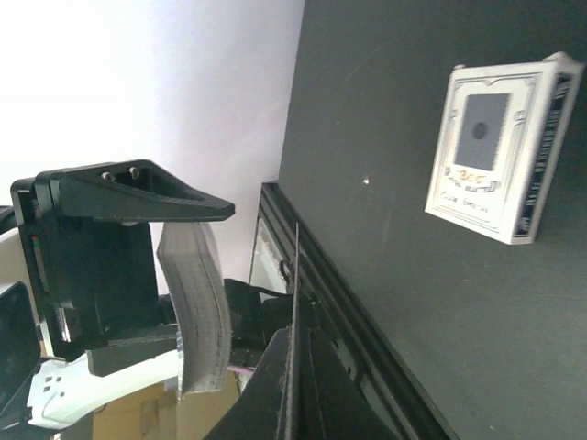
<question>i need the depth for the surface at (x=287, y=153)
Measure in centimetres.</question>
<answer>55.3cm</answer>
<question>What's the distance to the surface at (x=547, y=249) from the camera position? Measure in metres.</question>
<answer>0.183m</answer>
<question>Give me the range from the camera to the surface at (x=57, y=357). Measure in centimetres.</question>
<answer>19.4cm</answer>
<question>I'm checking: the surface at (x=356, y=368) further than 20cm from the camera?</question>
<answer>yes</answer>
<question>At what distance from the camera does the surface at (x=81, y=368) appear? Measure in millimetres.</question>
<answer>385mm</answer>
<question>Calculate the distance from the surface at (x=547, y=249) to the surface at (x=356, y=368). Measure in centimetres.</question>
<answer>22.1cm</answer>
